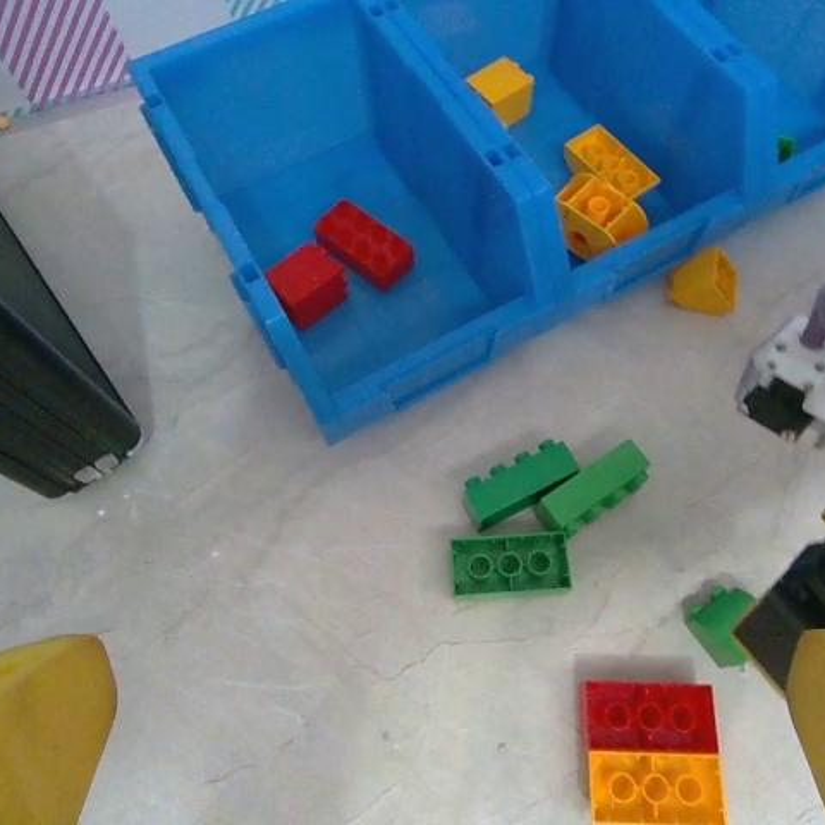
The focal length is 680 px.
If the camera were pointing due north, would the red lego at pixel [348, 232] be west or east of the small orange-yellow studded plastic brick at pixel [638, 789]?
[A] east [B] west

[B] west

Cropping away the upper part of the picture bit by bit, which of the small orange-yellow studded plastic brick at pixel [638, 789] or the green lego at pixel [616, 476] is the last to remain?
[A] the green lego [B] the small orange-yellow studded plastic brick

[B] the small orange-yellow studded plastic brick

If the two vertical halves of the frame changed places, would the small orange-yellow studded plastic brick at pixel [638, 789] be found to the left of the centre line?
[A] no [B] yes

[B] yes

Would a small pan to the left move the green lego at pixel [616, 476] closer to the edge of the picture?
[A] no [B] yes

[B] yes

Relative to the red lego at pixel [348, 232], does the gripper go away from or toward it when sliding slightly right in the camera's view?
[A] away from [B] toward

[A] away from

